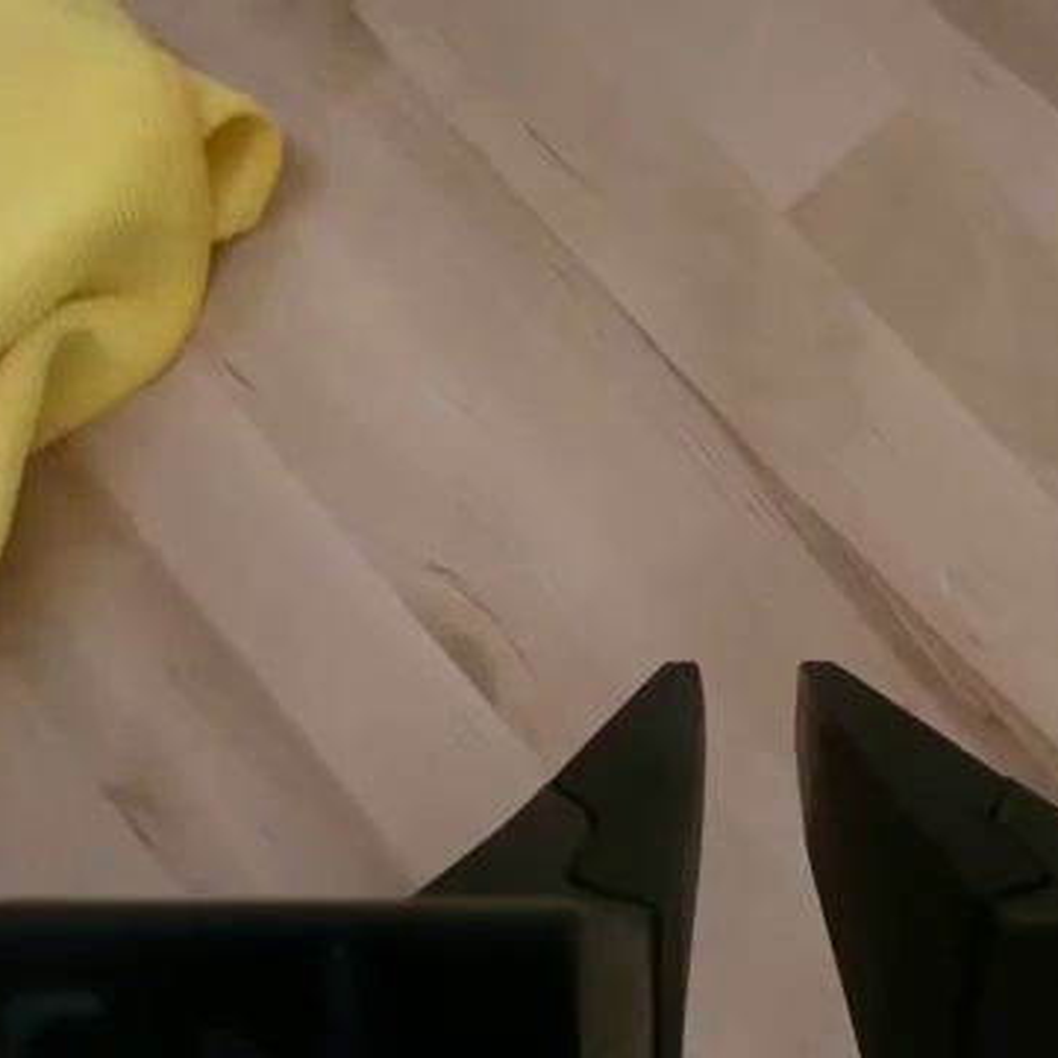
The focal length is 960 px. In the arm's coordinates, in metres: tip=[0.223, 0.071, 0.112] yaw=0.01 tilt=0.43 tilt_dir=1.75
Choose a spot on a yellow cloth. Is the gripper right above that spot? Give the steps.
Yellow cloth: pixel (4, 174)
Spot straight below the gripper: (753, 643)
Gap right in the picture ≈ -0.174 m
Gap up in the picture ≈ 0.108 m
Picture right, in the arm's axes = (cos(yaw), sin(yaw)) = (cos(0.01), sin(0.01)) = (1.000, 0.010)
Picture up, in the arm's axes = (-sin(yaw), cos(yaw)) = (-0.010, 1.000)
Move = gap right * picture right + gap up * picture up = -0.174 * (1.000, 0.010) + 0.108 * (-0.010, 1.000) = (-0.175, 0.106) m
Target = tip + move = (0.223, 0.071) + (-0.175, 0.106) = (0.048, 0.177) m
Distance to move = sqrt((-0.175)^2 + 0.106^2) = 0.205 m
Lined up (within 0.02 m)? 0.205 >= 0.02, so no
